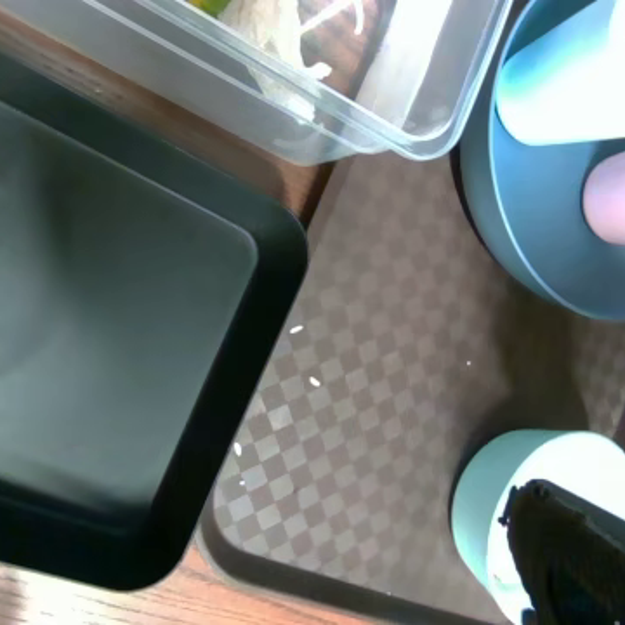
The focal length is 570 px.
Does the cup at column 613, row 77 need moving right or left to be centred horizontally in the frame? Answer: left
Determine whether the black tray at column 47, row 275 must be displaced right or left in the image frame to align with the gripper. Answer: right
Would the fingertips overshoot the level of the black tray at column 47, row 275 were the gripper moved 7.4 cm forward along its axis? Yes or no? Answer: no
